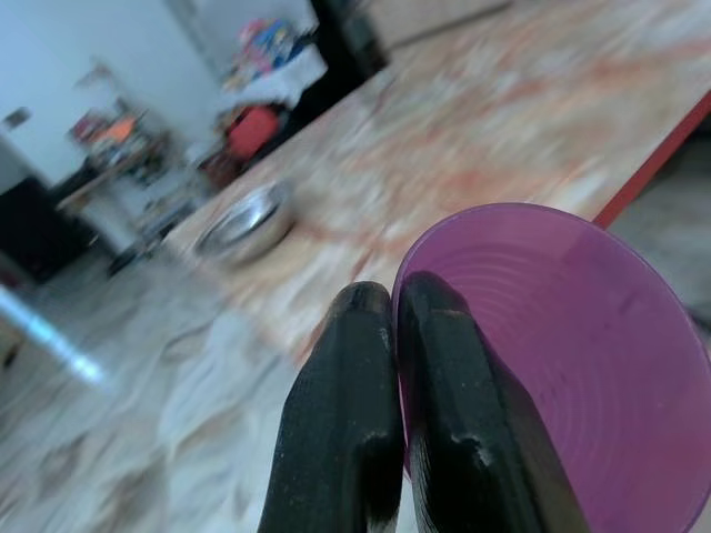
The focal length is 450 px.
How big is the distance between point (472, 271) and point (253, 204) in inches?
21.50

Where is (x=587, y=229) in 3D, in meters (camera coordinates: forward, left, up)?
(0.119, -0.060, 0.010)

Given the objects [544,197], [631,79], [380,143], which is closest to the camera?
[544,197]

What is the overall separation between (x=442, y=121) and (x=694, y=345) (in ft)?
1.870

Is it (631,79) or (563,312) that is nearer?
(563,312)

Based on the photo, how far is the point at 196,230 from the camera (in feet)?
2.585

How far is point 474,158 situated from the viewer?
1.585 feet

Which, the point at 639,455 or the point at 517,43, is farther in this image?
the point at 517,43

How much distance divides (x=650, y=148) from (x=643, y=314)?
0.300 m

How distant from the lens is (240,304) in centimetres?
47.8

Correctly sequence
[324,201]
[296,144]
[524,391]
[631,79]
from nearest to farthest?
[524,391] → [631,79] → [324,201] → [296,144]

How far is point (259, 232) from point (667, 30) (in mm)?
525

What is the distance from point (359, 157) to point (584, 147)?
355mm

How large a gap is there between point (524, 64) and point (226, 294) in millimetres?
529

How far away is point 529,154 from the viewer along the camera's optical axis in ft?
1.412

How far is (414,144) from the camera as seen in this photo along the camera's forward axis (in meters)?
0.604

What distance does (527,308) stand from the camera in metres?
0.130

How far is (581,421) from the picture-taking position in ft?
0.387

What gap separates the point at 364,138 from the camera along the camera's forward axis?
2.454ft

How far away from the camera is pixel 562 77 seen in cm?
54.6

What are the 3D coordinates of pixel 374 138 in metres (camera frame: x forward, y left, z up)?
(0.723, -0.025, 0.206)

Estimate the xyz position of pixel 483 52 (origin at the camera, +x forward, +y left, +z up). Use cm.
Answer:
(82.4, -22.9, 39.4)

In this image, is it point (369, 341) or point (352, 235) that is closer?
point (369, 341)
